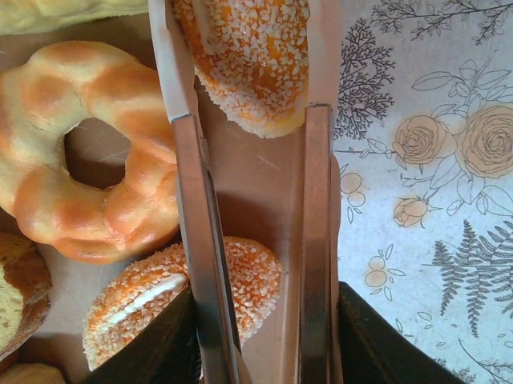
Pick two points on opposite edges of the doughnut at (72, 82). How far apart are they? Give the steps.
Real size ≈ 10.3 cm
Edge pixels: (89, 42), (89, 262)
Size in pixels = 262 - 42 = 220 px
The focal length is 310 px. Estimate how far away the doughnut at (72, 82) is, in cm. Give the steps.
Distance = focal length * real size / size in pixels = 310 * 10.3 / 220 = 14.5 cm
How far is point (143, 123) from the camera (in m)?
0.136
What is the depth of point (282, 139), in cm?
16.3
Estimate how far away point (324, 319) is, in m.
0.080
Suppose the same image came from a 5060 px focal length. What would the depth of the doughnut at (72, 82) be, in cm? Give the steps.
Distance = focal length * real size / size in pixels = 5060 * 10.3 / 220 = 236.9 cm
